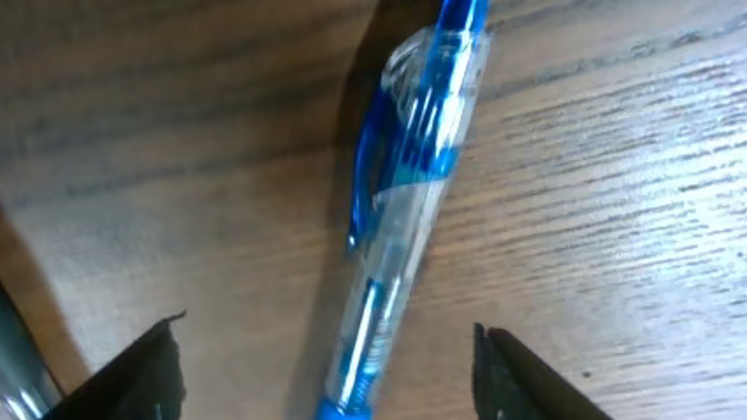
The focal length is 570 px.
How far is it, along the gripper's heading, from the fingertips to the pen at x=415, y=123? (in centimeters) Answer: Around 1.0 cm to go.
Exercise: find the lateral displacement from the fingertips to the pen at x=415, y=123. (in centimeters) Answer: 1.3 cm to the right, more or less.
How much higher or lower than the tool line is the pen at x=415, y=123, as seen by the wrist camera? (in centimeters) Answer: Move 3.8 cm up.
